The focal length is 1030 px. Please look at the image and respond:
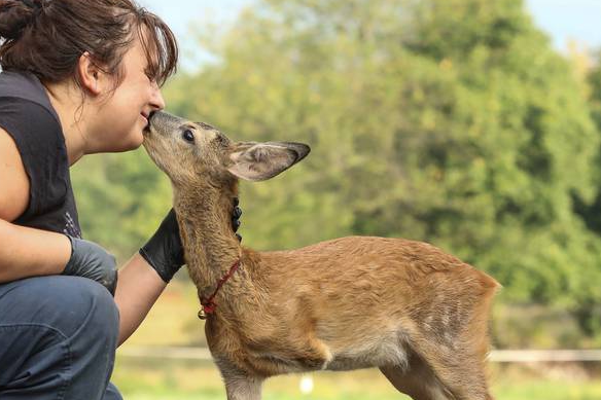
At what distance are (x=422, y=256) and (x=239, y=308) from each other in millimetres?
1038

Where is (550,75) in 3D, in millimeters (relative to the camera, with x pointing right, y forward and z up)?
(7652, 31716, 3818)

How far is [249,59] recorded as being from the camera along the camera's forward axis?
32132 mm

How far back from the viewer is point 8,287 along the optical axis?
3329 mm

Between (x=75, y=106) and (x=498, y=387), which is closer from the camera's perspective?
(x=75, y=106)

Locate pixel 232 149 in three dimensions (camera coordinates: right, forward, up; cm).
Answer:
(-33, 491, 24)

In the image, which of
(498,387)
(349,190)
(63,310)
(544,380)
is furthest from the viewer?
(349,190)

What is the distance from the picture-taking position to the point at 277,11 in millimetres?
33017

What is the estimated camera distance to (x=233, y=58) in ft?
106

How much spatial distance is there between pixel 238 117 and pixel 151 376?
9566mm

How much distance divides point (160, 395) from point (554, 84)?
19242 mm

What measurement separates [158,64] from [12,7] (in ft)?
1.94

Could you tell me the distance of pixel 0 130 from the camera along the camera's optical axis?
331cm

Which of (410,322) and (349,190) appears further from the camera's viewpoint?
(349,190)

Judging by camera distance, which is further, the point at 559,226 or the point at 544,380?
the point at 559,226

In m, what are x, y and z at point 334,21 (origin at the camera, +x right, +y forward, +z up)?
(1.11, 33.22, 5.76)

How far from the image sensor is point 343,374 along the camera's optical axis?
88.3ft

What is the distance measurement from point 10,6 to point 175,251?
1366 millimetres

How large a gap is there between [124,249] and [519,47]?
1619cm

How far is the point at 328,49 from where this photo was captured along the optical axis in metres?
31.8

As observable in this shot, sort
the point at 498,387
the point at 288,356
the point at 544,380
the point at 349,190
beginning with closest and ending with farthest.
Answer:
the point at 288,356 < the point at 498,387 < the point at 544,380 < the point at 349,190

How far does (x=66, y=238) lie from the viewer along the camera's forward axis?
347 centimetres

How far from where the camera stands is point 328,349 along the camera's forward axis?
187 inches
